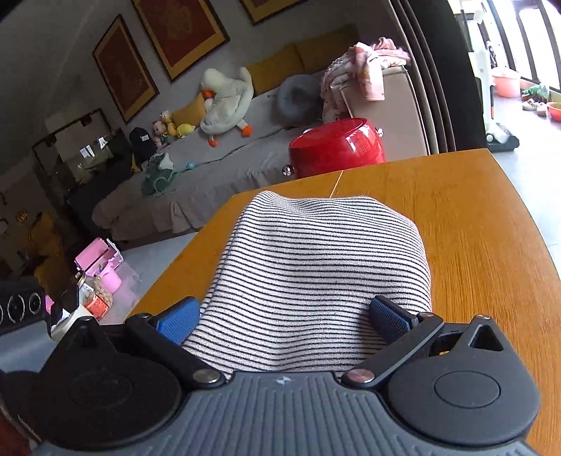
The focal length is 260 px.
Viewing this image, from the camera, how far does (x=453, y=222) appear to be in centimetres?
23.7

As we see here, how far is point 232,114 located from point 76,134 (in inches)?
83.32

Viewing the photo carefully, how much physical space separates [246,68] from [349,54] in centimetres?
107.3

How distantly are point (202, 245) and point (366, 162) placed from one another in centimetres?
42.4

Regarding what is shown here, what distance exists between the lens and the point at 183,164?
2.06 meters

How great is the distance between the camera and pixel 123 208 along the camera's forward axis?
2.04m

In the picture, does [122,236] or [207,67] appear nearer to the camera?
[207,67]

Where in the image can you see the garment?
[315,263]

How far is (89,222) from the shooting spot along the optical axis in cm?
204.0

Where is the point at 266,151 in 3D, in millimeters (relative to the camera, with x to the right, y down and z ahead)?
(-82, -419, 1229)

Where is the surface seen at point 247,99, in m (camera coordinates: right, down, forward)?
(-0.234, -0.912, 1.555)

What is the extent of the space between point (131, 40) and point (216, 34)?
1.04 meters

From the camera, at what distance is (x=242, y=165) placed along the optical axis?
122.9 cm

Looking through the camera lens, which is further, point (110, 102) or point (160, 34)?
point (110, 102)

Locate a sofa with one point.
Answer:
[217, 158]

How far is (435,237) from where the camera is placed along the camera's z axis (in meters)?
0.23

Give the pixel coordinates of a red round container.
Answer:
(336, 147)

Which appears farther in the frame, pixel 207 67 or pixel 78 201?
pixel 78 201

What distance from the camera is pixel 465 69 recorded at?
2.804 ft

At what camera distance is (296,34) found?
1325mm
